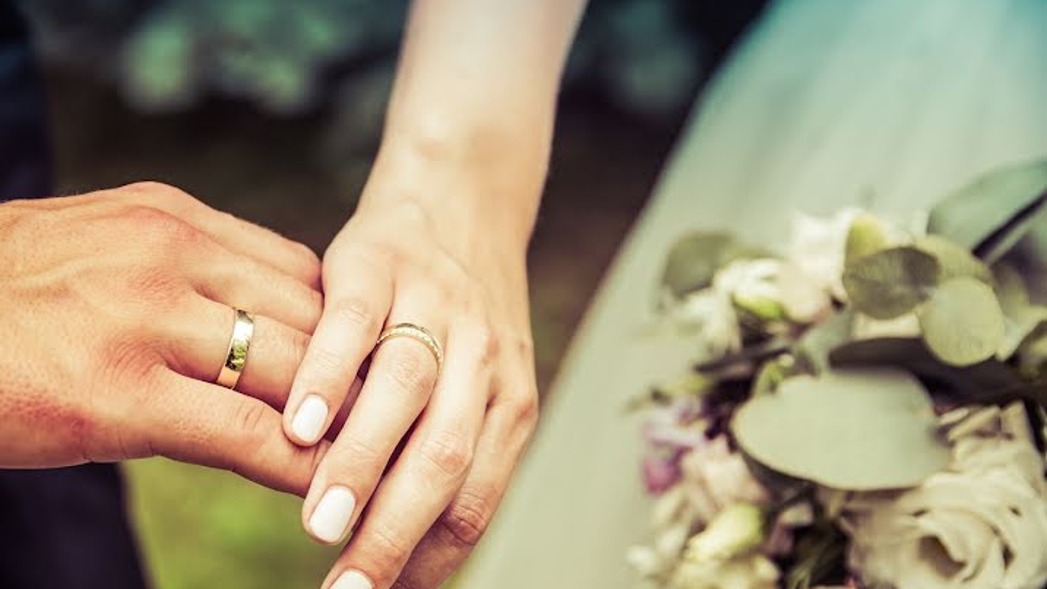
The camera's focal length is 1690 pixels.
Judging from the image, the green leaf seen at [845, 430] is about 3 inches long.
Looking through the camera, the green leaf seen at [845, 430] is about 22 inches away.
